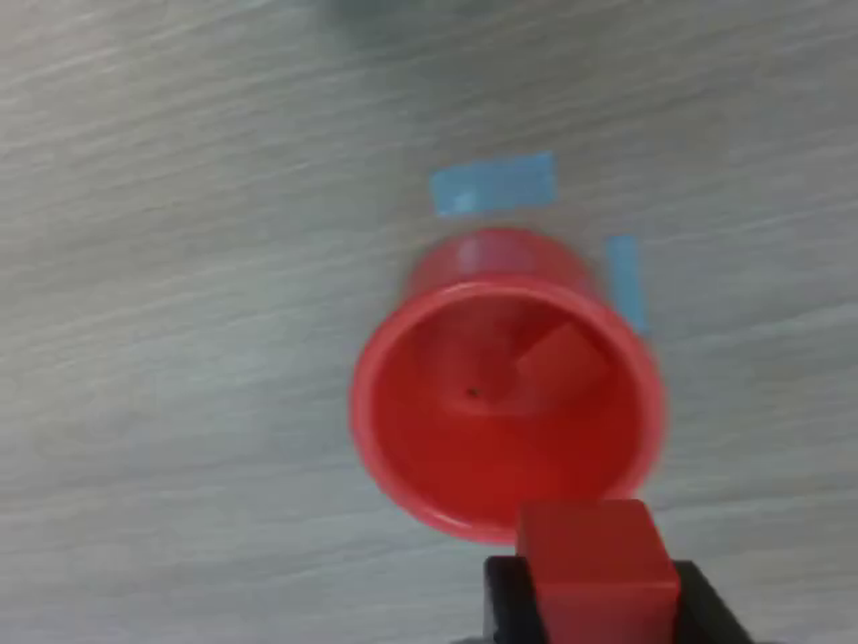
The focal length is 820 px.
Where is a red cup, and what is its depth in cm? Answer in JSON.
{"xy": [504, 392], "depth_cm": 32.0}
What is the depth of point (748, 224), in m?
0.293
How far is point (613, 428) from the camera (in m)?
0.272
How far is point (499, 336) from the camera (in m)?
0.310
